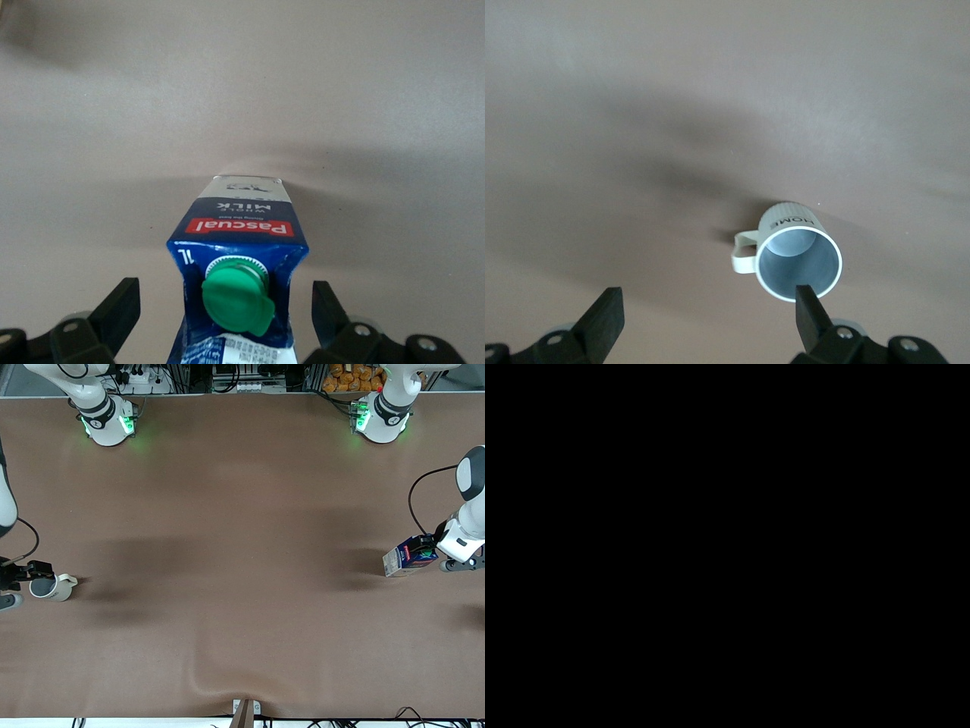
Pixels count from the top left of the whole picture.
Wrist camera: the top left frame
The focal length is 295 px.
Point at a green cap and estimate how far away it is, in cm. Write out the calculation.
Pixel: (235, 301)
Edges: (206, 277), (273, 316)
Apparent span = sqrt((273 - 206)^2 + (316 - 277)^2) = 78 px
True span: about 3.5 cm
Distance = focal length * true span / apparent span = 295 * 3.5 / 78 = 13.2 cm
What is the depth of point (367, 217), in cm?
32.7
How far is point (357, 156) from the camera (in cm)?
31.4
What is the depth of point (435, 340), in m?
0.10
